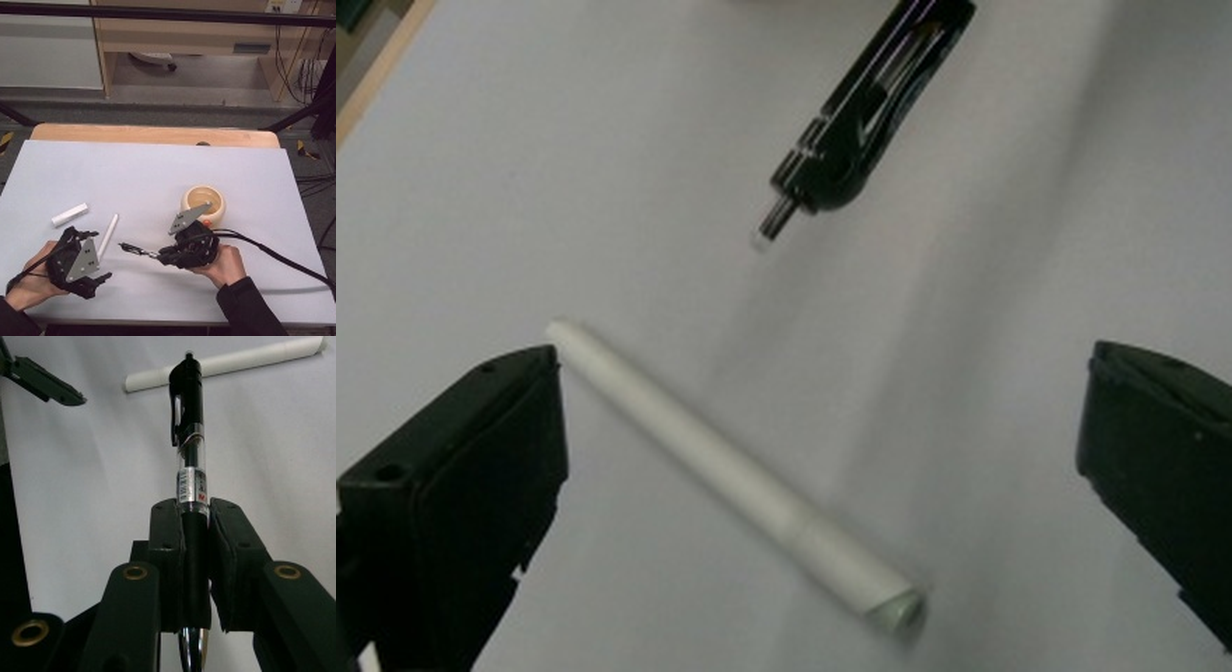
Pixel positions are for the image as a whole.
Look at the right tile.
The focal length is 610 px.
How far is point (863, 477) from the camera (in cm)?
15.4
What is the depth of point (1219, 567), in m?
0.068
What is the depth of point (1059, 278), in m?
0.152
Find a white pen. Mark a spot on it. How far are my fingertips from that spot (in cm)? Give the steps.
Where the fingertips would meet: pixel (811, 376), depth ≈ 11.4 cm
White pen: pixel (726, 469), depth ≈ 15.9 cm
Ahead = object depth − fingertip depth = 15.9 − 11.4 = 4.5 cm
Right of the fingertips ≈ -1.8 cm
Down from the fingertips ≈ 2.7 cm
Distance = √(ahead² + right² + down²) = √(4.5² + (-1.8)² + 2.7²) = 5.5 cm
